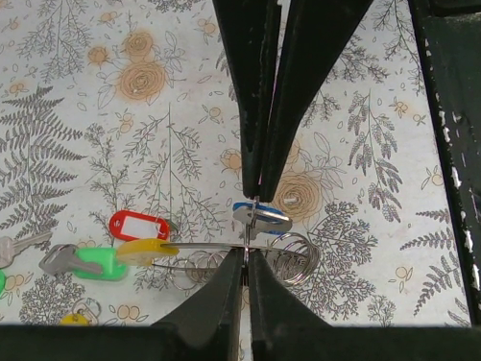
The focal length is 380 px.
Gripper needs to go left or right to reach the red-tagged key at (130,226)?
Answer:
left
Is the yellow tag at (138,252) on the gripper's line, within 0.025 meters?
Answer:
no
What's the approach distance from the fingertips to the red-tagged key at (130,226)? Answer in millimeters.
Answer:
87 millimeters
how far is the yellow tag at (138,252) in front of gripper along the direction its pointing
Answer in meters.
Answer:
0.006 meters
